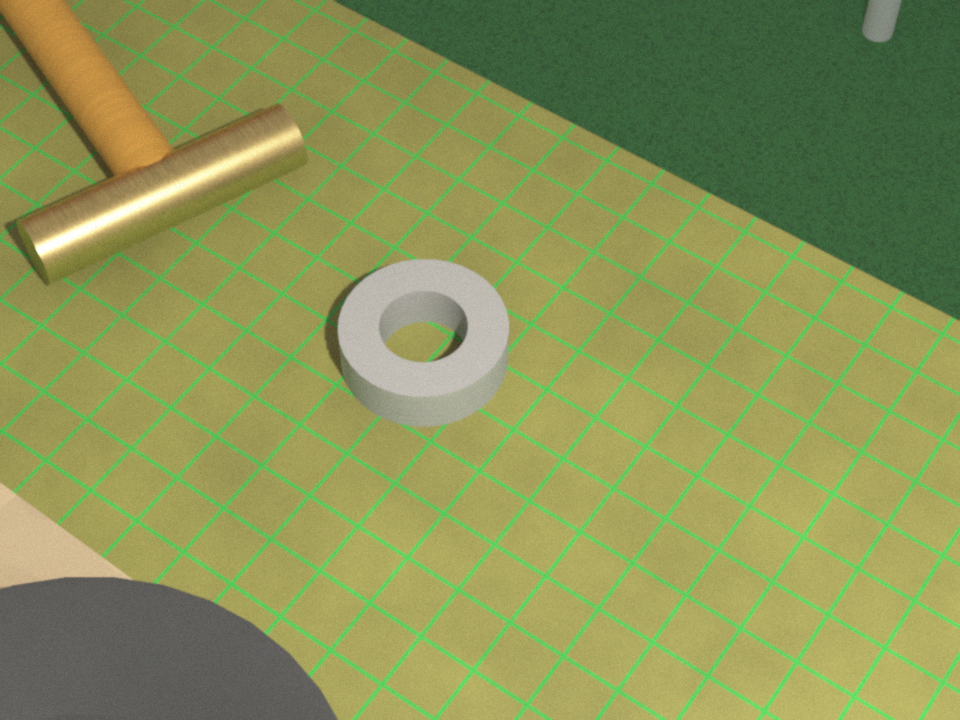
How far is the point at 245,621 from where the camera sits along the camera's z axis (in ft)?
1.836

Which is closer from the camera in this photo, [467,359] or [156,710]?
[156,710]

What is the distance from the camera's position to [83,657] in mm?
563

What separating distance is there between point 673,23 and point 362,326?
1.054 metres

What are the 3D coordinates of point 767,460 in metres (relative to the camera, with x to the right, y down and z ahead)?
(0.101, 0.035, 0.620)

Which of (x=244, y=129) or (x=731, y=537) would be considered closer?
(x=731, y=537)

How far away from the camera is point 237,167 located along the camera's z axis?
26.42 inches

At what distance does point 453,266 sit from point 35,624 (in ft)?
0.645

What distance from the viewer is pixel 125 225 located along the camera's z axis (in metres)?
0.656

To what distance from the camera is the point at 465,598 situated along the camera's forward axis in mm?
588

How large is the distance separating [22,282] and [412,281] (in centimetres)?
15.0

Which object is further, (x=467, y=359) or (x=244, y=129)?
(x=244, y=129)

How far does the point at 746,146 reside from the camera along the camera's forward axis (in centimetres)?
152.9

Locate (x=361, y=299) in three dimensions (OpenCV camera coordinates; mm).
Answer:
(-43, -22, 637)

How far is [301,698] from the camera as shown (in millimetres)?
546

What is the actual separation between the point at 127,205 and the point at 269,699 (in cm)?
20.6

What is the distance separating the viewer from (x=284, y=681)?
549 millimetres
